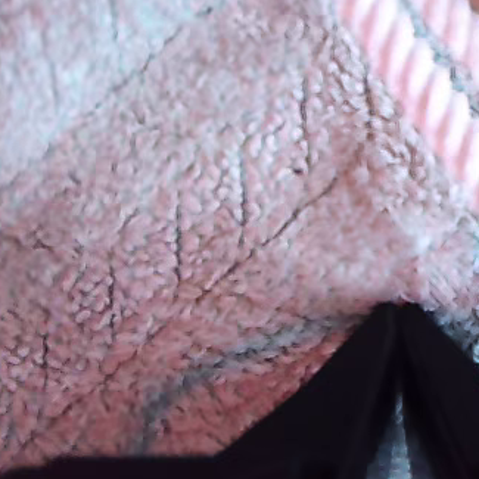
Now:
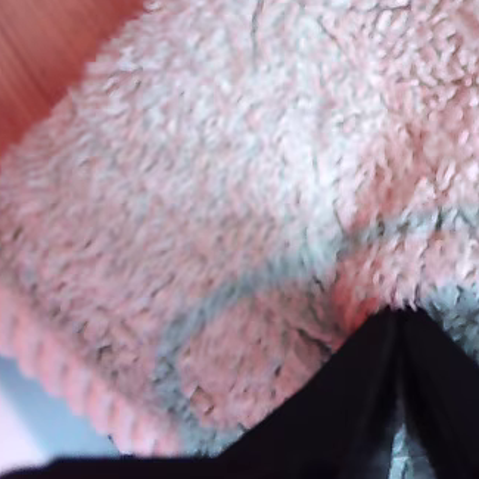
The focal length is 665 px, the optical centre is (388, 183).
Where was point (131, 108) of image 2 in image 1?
out of view
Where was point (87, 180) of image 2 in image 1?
out of view
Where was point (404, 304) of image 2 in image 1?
moved
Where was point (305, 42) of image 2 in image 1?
out of view
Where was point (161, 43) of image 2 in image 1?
out of view
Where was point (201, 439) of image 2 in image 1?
out of view
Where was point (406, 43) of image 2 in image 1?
out of view
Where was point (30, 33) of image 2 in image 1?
out of view
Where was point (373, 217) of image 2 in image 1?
out of view
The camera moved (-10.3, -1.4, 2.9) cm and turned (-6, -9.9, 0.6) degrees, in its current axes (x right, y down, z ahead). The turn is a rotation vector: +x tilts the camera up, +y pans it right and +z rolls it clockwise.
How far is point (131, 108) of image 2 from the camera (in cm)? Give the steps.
Match in image 1: out of view, so can't triangulate
Depth ≈ 12.5 cm
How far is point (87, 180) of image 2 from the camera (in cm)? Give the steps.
Match in image 1: out of view, so can't triangulate
Depth ≈ 12.6 cm
